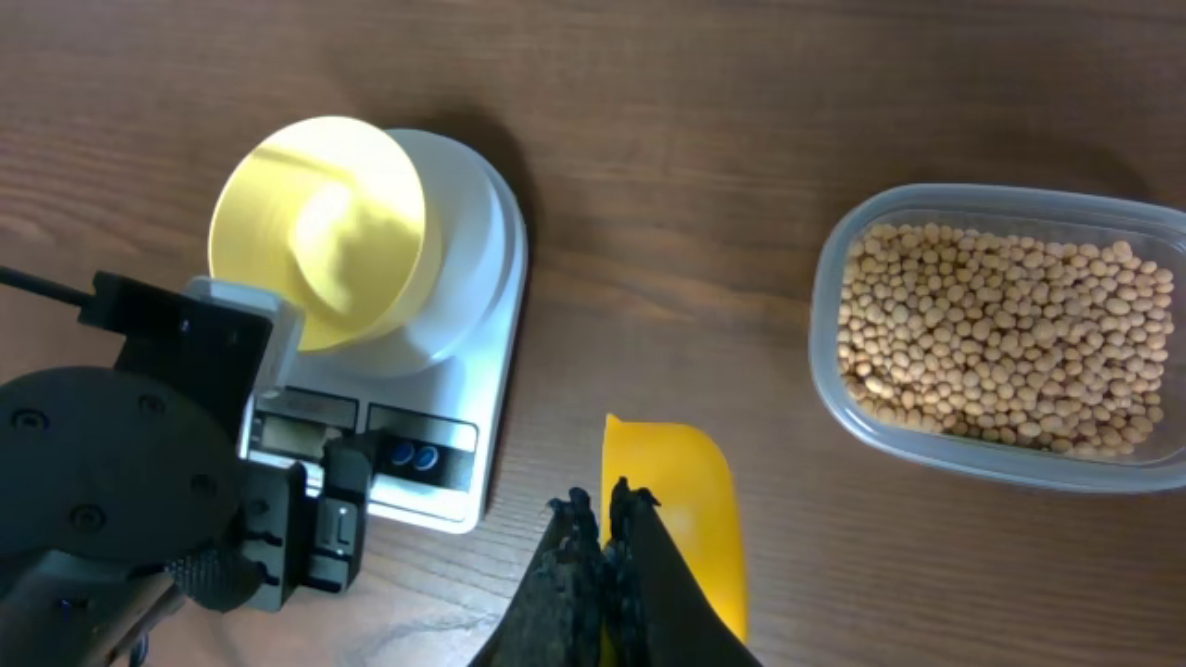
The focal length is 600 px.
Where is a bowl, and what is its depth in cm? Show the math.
Pixel: (323, 234)
Opposite edges: (245, 159), (420, 305)
Span in pixels = sqrt((420 - 245)^2 + (305 - 159)^2) = 228 px
Real span ≈ 11.9 cm
Distance = focal length * real span / span in pixels = 600 * 11.9 / 228 = 31.3 cm
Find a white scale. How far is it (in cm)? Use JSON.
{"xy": [414, 382], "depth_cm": 33.6}
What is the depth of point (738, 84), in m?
0.35
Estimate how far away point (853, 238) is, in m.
0.26
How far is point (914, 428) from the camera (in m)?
0.26
